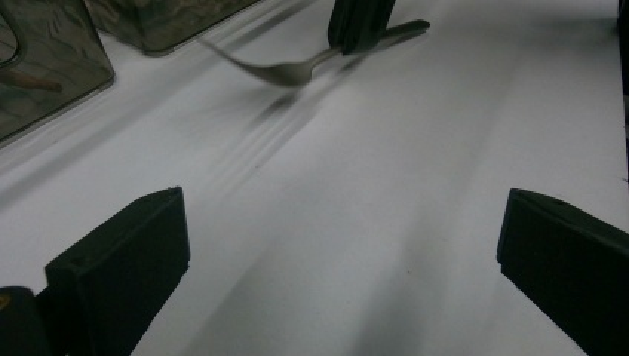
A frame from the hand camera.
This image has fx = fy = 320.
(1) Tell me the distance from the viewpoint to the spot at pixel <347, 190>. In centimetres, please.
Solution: Approximately 15.1 cm.
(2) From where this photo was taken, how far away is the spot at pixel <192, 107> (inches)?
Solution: That's 6.8 in.
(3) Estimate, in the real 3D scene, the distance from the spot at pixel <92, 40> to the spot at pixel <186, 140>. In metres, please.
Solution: Roughly 0.068 m.
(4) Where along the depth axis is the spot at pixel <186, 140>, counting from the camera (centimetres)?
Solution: Maybe 15.9 cm.
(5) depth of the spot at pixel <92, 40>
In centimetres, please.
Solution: Roughly 15.8 cm.
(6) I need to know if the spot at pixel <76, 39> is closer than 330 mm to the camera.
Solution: Yes.
